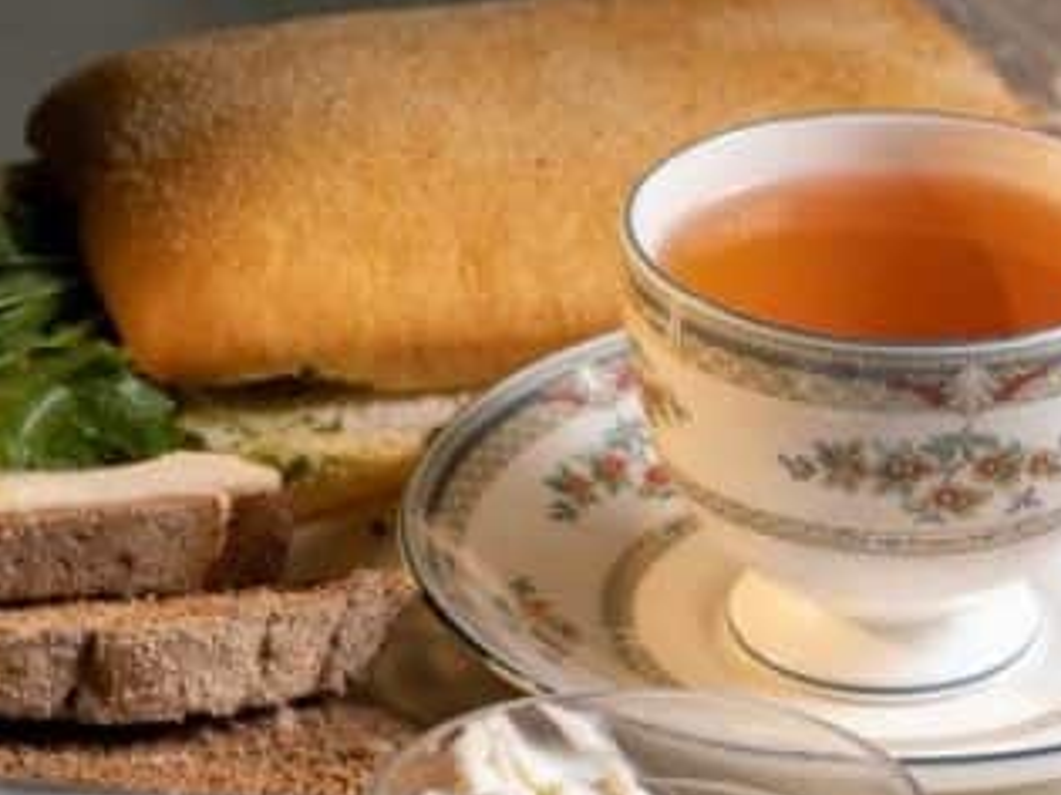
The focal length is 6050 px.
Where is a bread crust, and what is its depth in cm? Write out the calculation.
Location: (442, 166)
Edges: (85, 254), (954, 35)
Size in the image = sqrt((954 - 85)^2 + (254 - 35)^2) = 896 px
True size: about 15.8 cm
Depth = focal length * true size / size in the image = 6050 * 15.8 / 896 = 106.7 cm
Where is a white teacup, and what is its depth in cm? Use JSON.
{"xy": [924, 422], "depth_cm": 91.1}
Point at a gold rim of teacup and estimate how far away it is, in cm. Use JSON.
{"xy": [901, 348], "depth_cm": 90.7}
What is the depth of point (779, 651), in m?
0.949
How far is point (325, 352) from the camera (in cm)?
104.2
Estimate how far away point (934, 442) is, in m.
0.913
